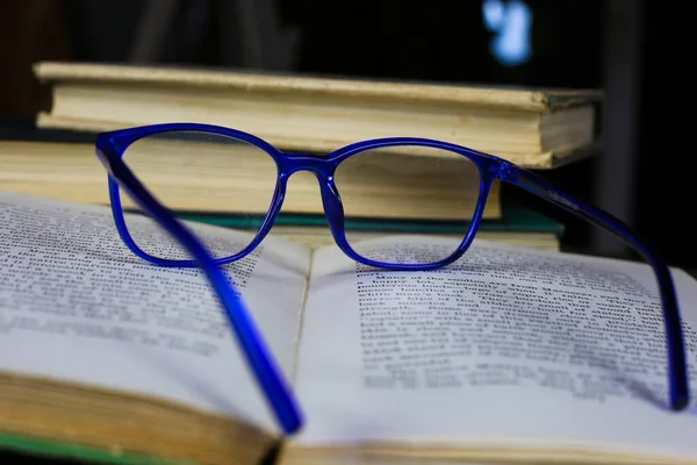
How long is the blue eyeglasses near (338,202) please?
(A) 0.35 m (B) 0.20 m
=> (B) 0.20 m
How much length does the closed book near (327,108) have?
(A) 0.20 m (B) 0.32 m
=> (A) 0.20 m
